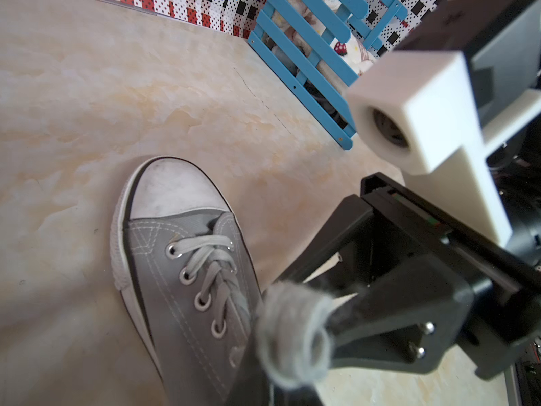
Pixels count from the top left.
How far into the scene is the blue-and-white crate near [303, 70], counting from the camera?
About 431 mm from the camera.

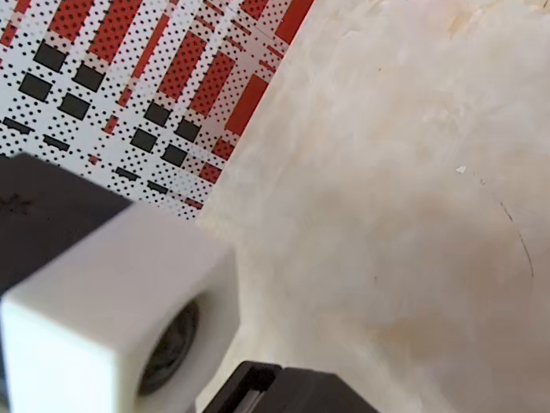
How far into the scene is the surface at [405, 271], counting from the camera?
About 306 mm from the camera.

